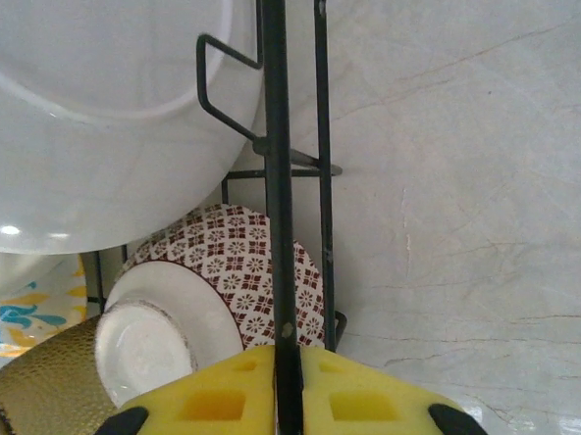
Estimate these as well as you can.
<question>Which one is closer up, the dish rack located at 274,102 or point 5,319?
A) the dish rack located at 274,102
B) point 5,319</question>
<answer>A</answer>
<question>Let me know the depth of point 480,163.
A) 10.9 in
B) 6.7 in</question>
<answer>B</answer>
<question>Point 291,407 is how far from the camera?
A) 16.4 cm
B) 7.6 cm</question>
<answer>B</answer>
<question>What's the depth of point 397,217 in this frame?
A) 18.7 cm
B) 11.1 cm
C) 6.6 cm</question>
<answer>A</answer>
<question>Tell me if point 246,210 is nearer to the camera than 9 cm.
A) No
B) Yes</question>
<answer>A</answer>
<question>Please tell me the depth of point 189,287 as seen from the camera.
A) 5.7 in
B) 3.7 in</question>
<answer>A</answer>
